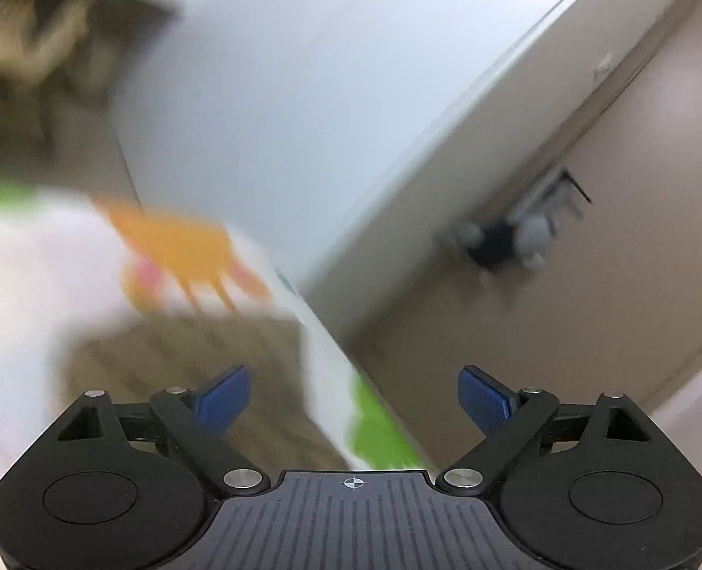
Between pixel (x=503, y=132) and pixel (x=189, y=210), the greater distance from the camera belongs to pixel (x=189, y=210).
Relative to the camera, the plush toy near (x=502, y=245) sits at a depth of 936 mm.
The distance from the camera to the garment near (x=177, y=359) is 257 mm.
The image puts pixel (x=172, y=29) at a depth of 992 mm.
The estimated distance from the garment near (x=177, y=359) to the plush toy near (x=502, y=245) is 879 mm.
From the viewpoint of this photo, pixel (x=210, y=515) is 50 mm away.
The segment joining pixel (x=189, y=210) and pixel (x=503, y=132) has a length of 817 mm.
